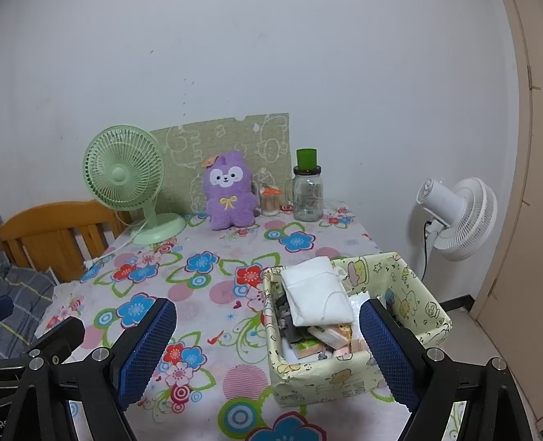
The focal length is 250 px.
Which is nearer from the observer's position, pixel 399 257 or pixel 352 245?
pixel 399 257

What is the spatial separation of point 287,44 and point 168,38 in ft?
1.15

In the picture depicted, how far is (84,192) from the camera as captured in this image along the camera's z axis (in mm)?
724

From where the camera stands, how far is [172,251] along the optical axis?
58.0 centimetres

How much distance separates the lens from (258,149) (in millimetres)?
729

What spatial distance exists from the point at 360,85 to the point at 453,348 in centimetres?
125.7

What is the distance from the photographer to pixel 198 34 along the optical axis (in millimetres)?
564

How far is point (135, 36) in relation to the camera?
0.54m

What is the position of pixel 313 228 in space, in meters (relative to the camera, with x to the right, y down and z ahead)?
(0.105, 0.020, 0.630)

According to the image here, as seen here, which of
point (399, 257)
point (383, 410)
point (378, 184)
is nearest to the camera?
point (383, 410)

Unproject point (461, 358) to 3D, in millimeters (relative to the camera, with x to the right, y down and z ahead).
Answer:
(945, 660, 838)

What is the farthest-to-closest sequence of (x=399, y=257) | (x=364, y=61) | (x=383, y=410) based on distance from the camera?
(x=364, y=61) → (x=399, y=257) → (x=383, y=410)

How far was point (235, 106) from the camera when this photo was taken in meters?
0.67

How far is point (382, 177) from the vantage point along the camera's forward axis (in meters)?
0.78

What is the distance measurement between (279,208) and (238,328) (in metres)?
0.44

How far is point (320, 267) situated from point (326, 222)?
0.38 m

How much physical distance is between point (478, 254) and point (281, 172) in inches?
42.26

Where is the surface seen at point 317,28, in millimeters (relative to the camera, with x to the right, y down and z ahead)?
(137, -566, 574)

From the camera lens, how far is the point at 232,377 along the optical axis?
0.906 feet

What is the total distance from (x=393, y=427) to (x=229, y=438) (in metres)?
0.18

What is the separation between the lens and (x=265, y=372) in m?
0.28

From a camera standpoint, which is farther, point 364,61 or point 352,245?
point 364,61

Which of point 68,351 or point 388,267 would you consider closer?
point 68,351
